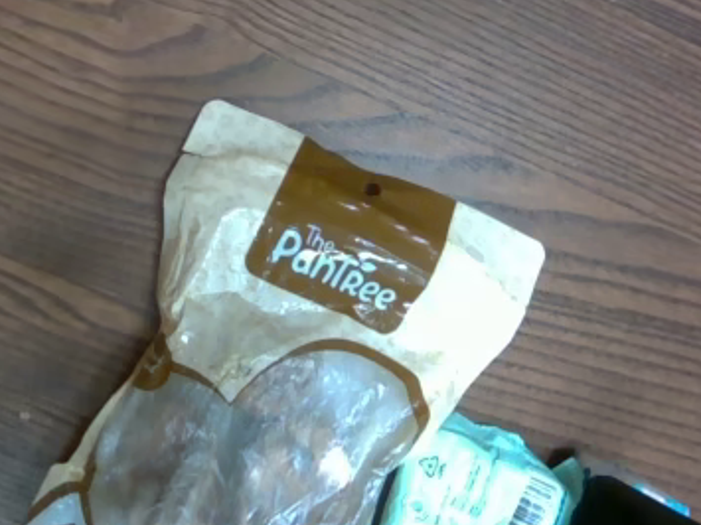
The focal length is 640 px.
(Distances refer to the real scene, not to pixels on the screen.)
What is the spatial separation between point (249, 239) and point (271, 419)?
0.226 feet

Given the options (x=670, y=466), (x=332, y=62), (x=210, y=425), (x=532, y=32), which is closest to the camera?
(x=210, y=425)

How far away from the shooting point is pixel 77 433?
26.0cm

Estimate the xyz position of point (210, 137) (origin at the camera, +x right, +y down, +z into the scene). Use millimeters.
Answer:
(-58, -52, 261)

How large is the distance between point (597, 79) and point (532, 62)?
3.2cm

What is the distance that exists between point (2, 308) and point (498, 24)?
9.76 inches

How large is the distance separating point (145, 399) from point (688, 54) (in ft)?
0.933

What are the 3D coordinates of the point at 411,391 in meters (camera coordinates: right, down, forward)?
(0.024, 0.052, 0.265)

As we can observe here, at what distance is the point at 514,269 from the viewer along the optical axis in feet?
0.914

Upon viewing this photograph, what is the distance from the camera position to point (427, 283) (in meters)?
0.263

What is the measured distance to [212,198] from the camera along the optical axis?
0.245 m

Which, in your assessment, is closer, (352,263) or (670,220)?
(352,263)

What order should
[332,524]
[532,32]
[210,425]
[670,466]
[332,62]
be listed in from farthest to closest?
1. [670,466]
2. [532,32]
3. [332,62]
4. [332,524]
5. [210,425]

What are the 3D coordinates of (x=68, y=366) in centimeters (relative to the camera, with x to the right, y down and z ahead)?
(-12.0, 4.4, 25.8)

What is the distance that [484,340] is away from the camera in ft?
0.902

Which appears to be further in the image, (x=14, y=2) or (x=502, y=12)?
(x=502, y=12)

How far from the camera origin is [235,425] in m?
0.235

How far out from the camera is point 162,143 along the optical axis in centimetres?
26.5

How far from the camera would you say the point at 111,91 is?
0.259 m

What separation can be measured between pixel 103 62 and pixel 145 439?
0.155 m

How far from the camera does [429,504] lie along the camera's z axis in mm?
275

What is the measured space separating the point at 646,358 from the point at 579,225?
7.0 cm

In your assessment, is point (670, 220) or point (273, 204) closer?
point (273, 204)
